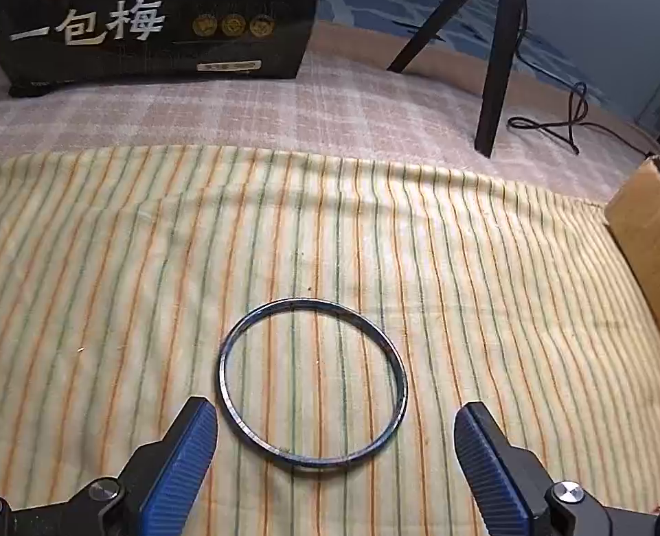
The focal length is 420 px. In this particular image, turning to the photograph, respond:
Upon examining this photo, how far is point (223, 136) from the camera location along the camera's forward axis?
233mm

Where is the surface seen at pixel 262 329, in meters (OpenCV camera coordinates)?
(-0.026, 0.023, 0.160)

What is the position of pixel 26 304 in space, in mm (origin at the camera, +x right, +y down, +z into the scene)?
(-122, 12, 138)

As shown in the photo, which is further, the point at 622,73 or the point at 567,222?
the point at 622,73

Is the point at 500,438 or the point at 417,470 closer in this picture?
the point at 500,438

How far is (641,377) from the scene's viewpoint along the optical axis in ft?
0.605

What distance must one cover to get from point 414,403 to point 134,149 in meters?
0.187

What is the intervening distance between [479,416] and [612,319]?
0.167m

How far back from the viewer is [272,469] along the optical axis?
12.6cm

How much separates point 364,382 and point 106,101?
0.785 ft

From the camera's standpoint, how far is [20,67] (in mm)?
216

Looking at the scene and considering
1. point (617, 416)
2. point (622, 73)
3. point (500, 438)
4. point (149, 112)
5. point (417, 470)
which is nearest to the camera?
point (500, 438)

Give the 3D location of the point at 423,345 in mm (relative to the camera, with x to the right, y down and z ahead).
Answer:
(39, 32, 170)

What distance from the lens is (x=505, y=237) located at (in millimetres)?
226

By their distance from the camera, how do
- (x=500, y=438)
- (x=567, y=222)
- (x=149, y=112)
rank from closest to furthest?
1. (x=500, y=438)
2. (x=149, y=112)
3. (x=567, y=222)

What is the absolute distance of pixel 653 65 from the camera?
1.407 metres

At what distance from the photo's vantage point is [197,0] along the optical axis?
236 millimetres

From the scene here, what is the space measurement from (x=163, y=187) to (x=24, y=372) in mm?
109

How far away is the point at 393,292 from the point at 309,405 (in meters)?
0.067

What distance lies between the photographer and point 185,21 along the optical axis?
0.243m

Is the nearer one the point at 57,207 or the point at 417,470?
the point at 417,470

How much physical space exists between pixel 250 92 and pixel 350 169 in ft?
0.351

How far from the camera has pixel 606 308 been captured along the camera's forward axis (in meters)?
0.213
